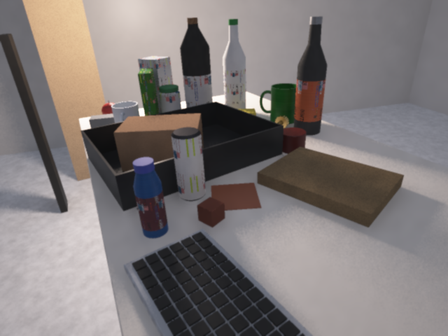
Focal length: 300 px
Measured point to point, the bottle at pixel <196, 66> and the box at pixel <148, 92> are 16.0 cm apart.
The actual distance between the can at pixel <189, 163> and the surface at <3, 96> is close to 304.0 cm.
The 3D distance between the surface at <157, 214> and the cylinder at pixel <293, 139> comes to 40.0 cm.
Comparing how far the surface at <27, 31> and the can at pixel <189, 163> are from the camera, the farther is the surface at <27, 31>.
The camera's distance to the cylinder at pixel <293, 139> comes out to 72.9 cm.
